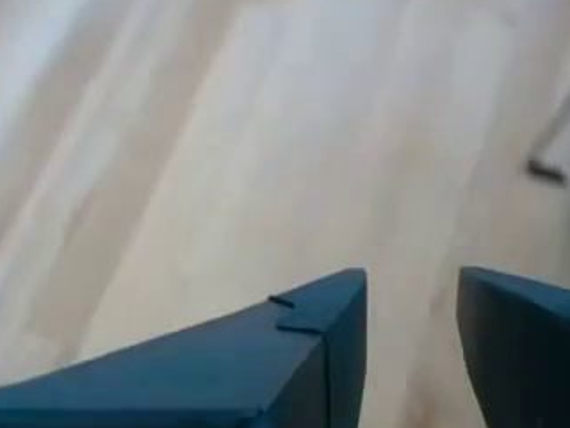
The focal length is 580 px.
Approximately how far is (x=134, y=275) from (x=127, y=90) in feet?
0.534

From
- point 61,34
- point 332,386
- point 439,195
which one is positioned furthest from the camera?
point 61,34

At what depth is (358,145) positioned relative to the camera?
0.474 meters

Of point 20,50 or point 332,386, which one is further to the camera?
point 20,50

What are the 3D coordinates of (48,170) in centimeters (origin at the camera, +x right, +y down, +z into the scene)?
(-19.3, -3.6, 50.1)

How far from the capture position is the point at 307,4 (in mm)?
518

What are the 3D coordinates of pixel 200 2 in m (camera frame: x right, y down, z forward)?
(-0.075, -0.192, 0.531)

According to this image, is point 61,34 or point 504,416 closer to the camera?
point 504,416

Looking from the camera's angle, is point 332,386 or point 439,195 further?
point 439,195

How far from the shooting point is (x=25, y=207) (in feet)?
1.619

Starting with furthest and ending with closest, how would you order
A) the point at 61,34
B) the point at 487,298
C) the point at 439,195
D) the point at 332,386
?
the point at 61,34 → the point at 439,195 → the point at 487,298 → the point at 332,386

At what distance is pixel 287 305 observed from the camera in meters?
0.082

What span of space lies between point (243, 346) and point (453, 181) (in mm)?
419

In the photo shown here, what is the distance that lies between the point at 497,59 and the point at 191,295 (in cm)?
32.3

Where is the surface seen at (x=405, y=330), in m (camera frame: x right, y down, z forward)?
(0.092, 0.088, 0.430)

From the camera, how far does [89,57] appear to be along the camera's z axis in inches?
20.76

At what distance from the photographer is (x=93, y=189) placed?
491mm

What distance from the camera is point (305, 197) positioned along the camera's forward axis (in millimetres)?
467

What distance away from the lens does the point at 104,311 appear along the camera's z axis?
46.2 cm

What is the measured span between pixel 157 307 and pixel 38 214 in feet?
0.420

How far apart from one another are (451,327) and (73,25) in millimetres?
421

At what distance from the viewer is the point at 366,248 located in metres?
0.450

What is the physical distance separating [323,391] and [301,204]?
1.324 ft
